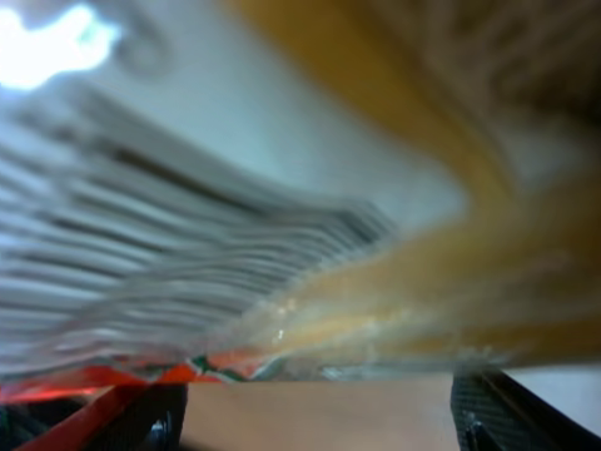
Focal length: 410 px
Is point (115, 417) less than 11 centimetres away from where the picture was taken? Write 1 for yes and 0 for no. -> 1
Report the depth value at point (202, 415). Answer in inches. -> 8.4
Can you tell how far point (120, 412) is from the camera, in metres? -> 0.068
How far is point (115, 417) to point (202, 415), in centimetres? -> 16.5
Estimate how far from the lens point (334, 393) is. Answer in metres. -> 0.134
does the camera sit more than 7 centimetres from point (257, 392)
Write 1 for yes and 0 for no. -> 1
